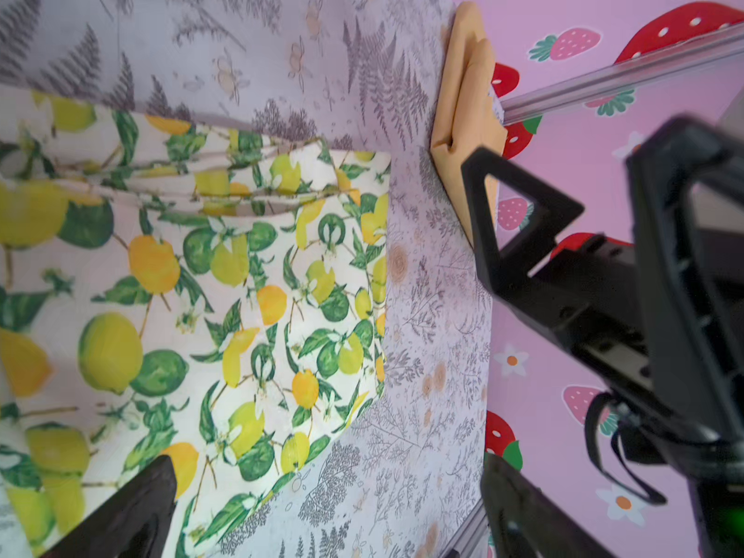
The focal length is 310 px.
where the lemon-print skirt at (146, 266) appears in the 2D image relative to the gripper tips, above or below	above
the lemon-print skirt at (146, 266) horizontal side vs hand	left
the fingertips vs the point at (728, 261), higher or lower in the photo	lower
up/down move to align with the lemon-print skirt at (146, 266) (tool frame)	up by 40mm
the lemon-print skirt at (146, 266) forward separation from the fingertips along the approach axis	52mm
